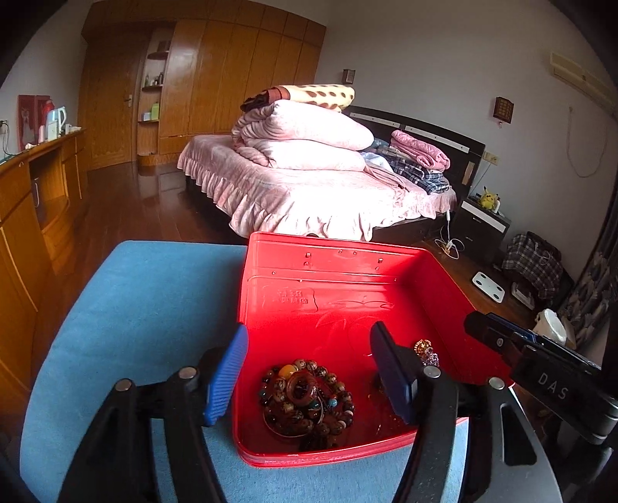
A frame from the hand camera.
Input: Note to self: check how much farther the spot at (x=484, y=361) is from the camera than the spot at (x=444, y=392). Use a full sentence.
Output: The camera's distance to the spot at (x=484, y=361) is greater than its distance to the spot at (x=444, y=392) by 0.129 meters.
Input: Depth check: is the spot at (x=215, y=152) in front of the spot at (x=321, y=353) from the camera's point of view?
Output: no
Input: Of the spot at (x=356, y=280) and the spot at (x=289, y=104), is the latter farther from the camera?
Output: yes
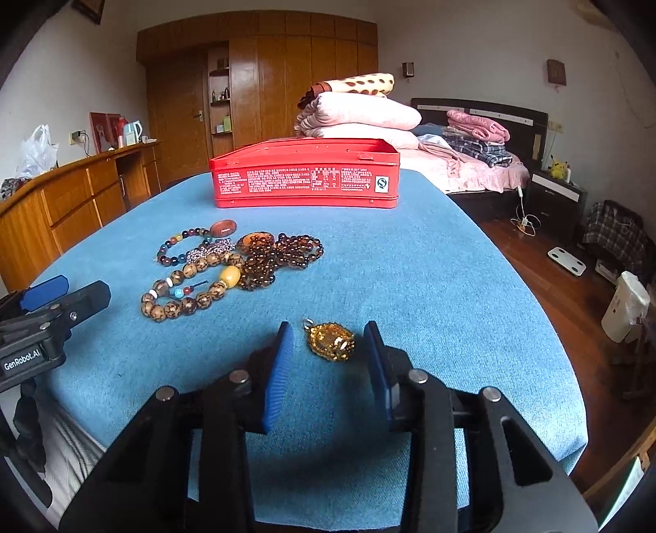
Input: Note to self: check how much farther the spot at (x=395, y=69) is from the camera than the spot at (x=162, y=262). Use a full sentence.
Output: The camera's distance to the spot at (x=395, y=69) is greater than its distance to the spot at (x=162, y=262) by 2.603 meters.
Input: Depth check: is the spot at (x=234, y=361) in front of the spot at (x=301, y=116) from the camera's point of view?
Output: yes
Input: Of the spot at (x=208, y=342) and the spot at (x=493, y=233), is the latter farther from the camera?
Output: yes
